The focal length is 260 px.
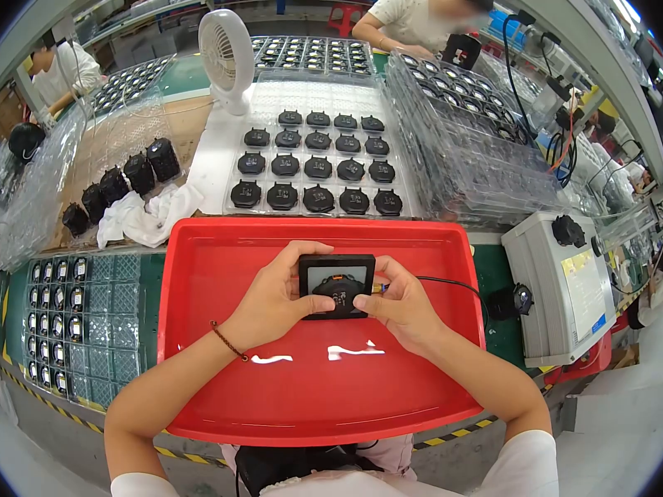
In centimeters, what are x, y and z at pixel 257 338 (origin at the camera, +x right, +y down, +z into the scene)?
(-6.8, 8.3, 22.0)

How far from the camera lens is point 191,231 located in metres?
0.306

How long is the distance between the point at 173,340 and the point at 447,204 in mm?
425

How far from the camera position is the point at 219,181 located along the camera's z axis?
39.9 centimetres

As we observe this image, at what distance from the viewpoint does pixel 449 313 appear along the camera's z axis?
14.28 inches

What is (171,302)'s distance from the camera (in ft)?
0.895

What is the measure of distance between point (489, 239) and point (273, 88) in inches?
23.26

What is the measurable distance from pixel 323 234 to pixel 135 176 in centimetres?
34.8

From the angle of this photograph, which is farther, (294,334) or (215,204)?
(215,204)

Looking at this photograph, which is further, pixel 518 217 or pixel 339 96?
pixel 339 96

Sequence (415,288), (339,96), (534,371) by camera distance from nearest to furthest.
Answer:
(415,288) → (534,371) → (339,96)

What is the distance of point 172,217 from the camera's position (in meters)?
0.349

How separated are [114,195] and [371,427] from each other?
54.8cm

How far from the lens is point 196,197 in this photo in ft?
1.216

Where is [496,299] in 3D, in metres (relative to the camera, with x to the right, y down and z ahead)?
(0.309, 0.093, 0.397)

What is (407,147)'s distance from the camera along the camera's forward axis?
44.6 cm

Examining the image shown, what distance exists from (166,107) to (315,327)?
657mm

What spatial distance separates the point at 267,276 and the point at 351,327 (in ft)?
0.519

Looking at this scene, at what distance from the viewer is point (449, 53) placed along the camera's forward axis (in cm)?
57.1

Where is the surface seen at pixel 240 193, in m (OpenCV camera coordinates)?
(-0.142, -0.087, 0.377)

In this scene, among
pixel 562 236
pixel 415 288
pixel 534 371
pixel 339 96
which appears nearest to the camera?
pixel 415 288

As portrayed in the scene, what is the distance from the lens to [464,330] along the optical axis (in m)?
0.339

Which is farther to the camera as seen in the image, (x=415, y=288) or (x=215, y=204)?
(x=215, y=204)
